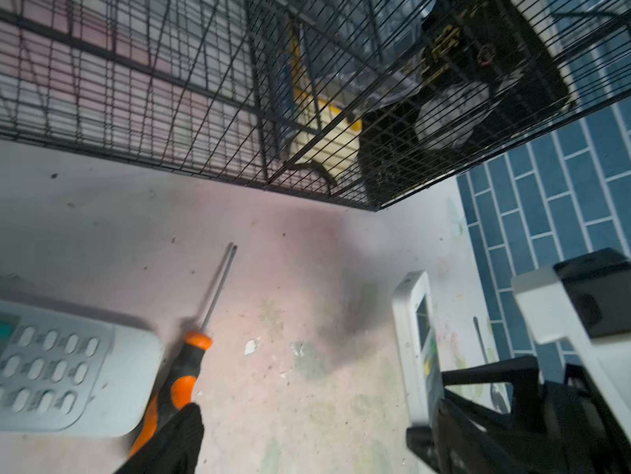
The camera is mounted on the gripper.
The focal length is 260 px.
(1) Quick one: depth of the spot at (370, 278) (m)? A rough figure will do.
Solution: Around 0.34 m.
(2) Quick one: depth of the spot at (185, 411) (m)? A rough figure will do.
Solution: Around 0.08 m.
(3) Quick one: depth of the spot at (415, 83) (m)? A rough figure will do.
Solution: Around 0.24 m.
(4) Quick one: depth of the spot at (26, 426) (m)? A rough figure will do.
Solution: Around 0.12 m.
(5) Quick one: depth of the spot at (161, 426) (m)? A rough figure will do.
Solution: Around 0.15 m.
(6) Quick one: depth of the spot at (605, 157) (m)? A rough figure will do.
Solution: Around 0.49 m.
